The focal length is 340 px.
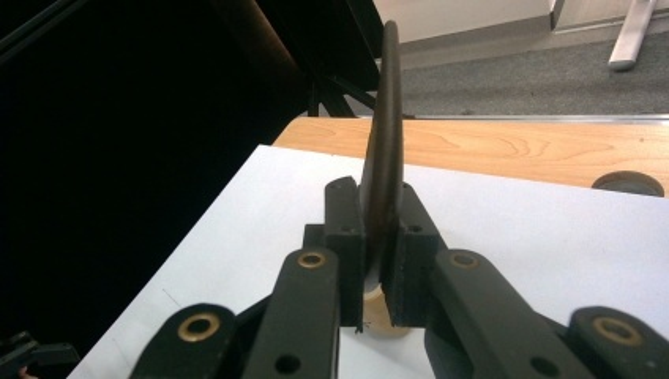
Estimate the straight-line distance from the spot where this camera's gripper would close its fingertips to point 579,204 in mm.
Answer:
276

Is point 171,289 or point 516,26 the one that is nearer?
point 171,289

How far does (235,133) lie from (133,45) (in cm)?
42.6

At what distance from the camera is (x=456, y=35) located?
5.795 ft

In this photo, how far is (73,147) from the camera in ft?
3.099

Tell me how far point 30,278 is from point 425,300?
120.4 cm

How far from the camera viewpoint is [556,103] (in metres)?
1.201

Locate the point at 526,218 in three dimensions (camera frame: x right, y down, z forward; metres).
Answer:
(0.177, 0.026, 0.312)

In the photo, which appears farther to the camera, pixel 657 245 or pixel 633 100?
pixel 633 100

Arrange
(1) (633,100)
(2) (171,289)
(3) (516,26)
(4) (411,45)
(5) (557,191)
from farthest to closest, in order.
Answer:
(4) (411,45)
(3) (516,26)
(1) (633,100)
(2) (171,289)
(5) (557,191)

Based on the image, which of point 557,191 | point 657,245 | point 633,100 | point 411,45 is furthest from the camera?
point 411,45

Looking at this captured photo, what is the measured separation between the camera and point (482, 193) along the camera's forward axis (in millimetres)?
351

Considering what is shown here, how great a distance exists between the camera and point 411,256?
3.15 inches

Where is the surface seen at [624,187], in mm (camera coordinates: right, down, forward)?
(264, -3, 309)

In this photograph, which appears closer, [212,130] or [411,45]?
[212,130]

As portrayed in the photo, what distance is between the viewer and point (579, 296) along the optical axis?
255 millimetres

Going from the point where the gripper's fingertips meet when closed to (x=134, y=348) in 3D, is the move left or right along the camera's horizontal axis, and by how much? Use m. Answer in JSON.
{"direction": "left", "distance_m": 0.286}

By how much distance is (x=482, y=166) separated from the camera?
399 mm

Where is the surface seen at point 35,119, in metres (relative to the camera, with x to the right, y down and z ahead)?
(-0.773, -0.185, 0.883)

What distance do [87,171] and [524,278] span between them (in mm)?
1113

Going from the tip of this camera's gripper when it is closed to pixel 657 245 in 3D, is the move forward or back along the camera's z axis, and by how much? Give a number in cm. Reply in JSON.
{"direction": "forward", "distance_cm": 13.8}

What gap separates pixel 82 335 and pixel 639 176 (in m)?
1.328

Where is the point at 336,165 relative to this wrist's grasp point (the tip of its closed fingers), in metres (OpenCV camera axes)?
(-0.003, -0.046, 0.397)

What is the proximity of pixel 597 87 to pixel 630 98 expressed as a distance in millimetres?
111

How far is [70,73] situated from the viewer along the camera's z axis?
92.7cm

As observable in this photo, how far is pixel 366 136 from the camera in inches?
21.59

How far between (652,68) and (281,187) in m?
1.305
